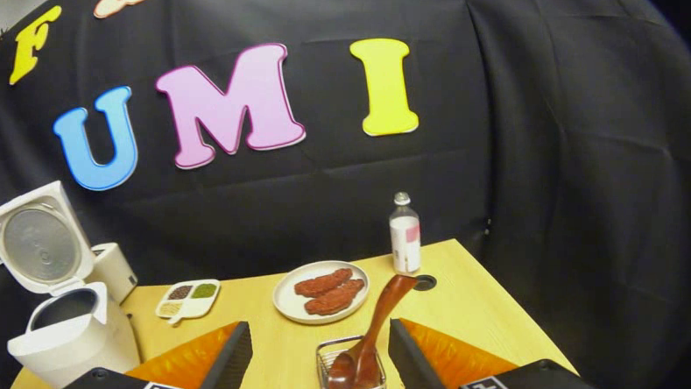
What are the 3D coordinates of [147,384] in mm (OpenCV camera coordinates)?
(-64, 73, 55)

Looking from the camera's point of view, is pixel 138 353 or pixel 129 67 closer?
pixel 138 353

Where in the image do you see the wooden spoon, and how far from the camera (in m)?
(373, 335), 0.282 m

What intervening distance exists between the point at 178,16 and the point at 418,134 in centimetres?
78.6

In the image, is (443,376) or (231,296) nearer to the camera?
(443,376)

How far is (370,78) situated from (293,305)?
64.3 cm

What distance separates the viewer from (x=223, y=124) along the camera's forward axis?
647mm

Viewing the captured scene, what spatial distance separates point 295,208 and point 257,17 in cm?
60.7

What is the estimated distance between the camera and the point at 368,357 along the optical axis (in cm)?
26.5

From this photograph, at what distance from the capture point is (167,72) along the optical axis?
0.569 meters

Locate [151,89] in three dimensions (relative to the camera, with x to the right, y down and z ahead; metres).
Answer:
(-0.510, -0.328, 0.572)

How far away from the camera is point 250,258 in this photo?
760 mm

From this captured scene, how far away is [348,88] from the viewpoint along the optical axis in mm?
681

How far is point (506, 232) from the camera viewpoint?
0.799m

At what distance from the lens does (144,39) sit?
20.31 inches

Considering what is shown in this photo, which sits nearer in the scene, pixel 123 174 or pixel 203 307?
pixel 203 307

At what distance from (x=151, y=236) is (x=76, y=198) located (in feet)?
1.053

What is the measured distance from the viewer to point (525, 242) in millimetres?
734
